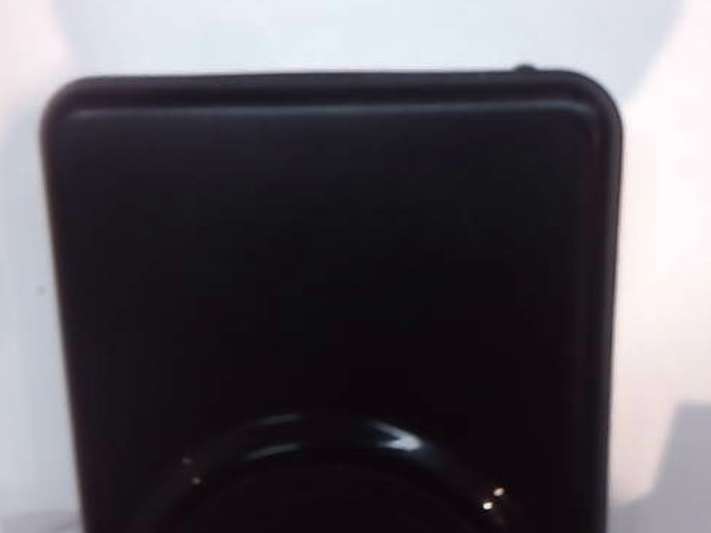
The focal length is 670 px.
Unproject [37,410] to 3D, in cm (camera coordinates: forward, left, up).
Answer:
(10.8, 4.9, -2.3)

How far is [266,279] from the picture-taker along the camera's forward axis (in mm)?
82

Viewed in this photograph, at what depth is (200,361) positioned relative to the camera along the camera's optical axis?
0.278 feet

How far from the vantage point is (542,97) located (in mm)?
77

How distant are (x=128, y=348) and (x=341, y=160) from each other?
36 millimetres

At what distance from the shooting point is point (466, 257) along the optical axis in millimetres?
80

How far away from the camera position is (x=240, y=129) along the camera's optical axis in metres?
0.08

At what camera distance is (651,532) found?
0.10 meters

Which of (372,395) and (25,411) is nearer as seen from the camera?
(372,395)

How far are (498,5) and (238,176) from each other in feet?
0.14

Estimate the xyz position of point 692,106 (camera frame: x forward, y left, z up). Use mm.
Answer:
(90, -46, 22)

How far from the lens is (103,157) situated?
0.271ft

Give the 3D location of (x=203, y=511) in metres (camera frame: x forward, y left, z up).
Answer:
(0.083, 0.019, -0.030)

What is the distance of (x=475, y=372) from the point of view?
0.08 metres

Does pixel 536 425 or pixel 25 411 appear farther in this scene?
pixel 25 411

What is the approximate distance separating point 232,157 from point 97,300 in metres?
0.03

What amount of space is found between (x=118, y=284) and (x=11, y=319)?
0.03 m

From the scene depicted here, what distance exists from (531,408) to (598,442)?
0.01 meters

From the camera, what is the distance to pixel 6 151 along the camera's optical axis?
102mm

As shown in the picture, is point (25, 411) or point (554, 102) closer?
point (554, 102)
